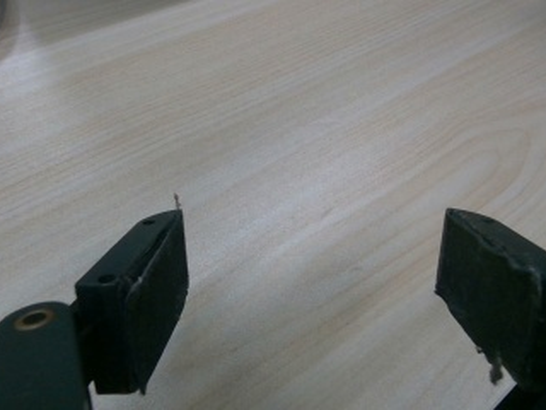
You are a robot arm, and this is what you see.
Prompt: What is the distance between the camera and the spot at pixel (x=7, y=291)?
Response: Close to 11.6 centimetres.

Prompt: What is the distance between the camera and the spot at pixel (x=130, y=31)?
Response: Close to 17.1 centimetres.

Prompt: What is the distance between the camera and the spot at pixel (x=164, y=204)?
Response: Close to 13.4 centimetres.

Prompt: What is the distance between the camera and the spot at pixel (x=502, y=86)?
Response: Close to 17.8 centimetres.

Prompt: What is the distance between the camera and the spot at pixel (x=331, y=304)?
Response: Close to 12.3 centimetres.

